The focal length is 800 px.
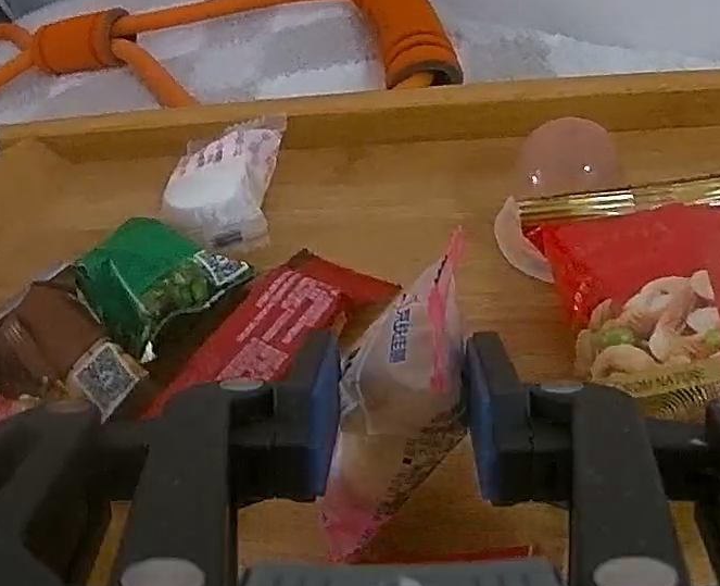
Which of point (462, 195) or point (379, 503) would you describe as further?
point (462, 195)

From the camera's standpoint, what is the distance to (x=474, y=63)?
0.34 metres

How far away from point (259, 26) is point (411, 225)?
20.0 centimetres

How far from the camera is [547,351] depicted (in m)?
0.21

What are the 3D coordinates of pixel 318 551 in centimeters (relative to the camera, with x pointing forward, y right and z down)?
(18.8, -1.0, 6.2)

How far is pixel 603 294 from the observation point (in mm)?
180

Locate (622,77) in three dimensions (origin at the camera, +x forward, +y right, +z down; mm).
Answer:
(255, 88, -70)

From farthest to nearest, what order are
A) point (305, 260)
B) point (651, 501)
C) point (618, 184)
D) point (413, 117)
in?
point (413, 117)
point (305, 260)
point (618, 184)
point (651, 501)

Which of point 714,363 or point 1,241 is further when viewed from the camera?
point 1,241

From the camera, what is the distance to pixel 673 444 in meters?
0.09

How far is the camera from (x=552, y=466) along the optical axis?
0.10 meters

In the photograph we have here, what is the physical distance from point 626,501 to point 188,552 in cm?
4.0

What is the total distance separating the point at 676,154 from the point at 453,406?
0.504 ft

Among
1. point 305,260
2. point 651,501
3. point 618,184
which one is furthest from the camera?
point 305,260

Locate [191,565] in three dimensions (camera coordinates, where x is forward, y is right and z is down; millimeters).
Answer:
(65, -14, 23)

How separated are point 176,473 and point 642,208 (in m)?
0.15

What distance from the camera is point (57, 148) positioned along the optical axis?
323mm

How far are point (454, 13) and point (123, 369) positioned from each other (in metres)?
0.26

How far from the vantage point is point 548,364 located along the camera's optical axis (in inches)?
8.21

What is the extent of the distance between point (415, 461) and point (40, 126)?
0.835ft

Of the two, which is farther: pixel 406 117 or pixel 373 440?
pixel 406 117

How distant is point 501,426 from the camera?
10.1cm

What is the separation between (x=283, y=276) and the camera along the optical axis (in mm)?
235
